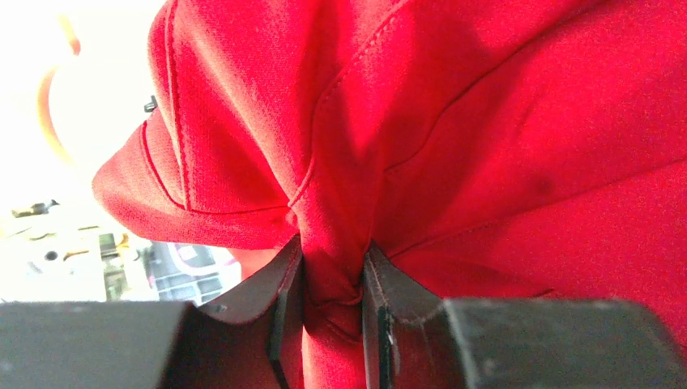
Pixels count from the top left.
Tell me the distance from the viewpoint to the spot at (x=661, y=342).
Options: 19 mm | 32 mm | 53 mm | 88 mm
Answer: 32 mm
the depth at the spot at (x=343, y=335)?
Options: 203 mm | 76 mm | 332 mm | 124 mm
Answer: 124 mm
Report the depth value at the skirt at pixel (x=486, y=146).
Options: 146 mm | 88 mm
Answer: 146 mm
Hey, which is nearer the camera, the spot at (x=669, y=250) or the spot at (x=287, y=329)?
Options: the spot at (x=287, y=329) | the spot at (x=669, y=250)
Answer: the spot at (x=287, y=329)
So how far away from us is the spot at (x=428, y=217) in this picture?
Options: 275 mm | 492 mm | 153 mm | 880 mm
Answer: 153 mm
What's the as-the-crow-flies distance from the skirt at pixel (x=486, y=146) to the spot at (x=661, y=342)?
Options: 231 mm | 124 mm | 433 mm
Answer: 124 mm
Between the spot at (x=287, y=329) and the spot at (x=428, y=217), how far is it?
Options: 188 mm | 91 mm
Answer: 91 mm
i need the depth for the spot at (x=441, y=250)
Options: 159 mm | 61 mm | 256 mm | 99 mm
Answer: 159 mm
